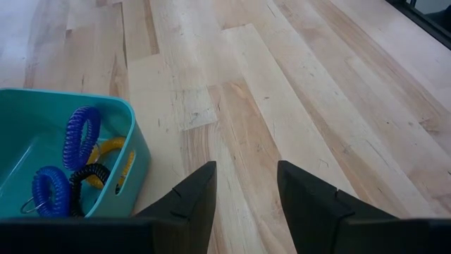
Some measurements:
The teal bin at (36,110) lies, in relation to the yellow coil at (113,144), on the left side of it in the image.
Vertical direction of the black coil at (96,169) from the teal bin at (36,110) in the frame: down
the way the black coil at (96,169) has to move sideways to be horizontally centred in the shot: right.
